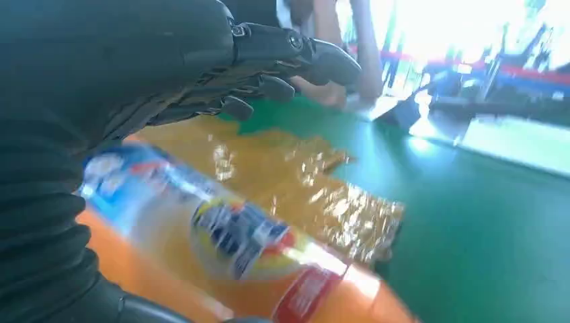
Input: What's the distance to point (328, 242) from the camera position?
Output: About 9.6 in.
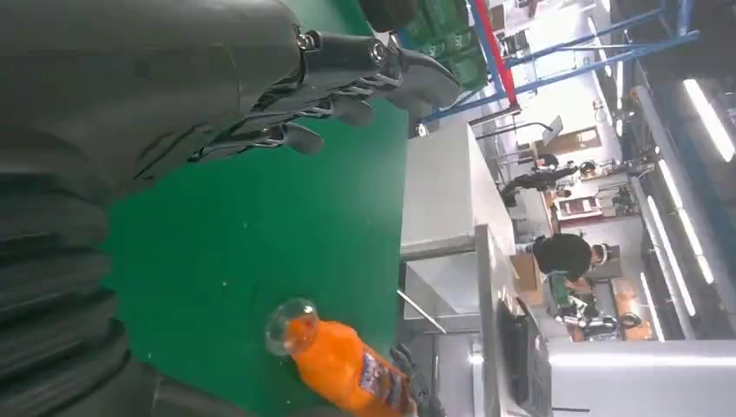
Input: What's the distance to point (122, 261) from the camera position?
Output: About 10.6 in.
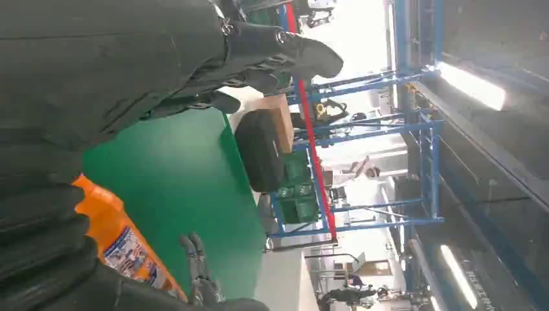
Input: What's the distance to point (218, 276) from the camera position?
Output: About 23.9 in.
